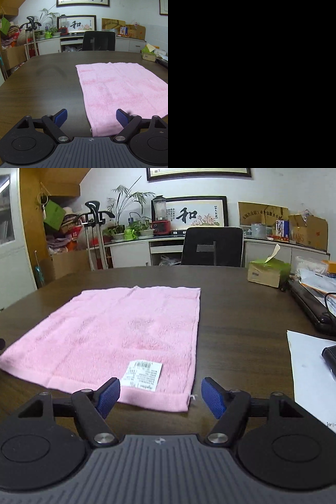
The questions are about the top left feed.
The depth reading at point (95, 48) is 119.7 cm.
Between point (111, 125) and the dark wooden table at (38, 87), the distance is 23.7 cm.
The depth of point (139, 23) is 146.4 cm.
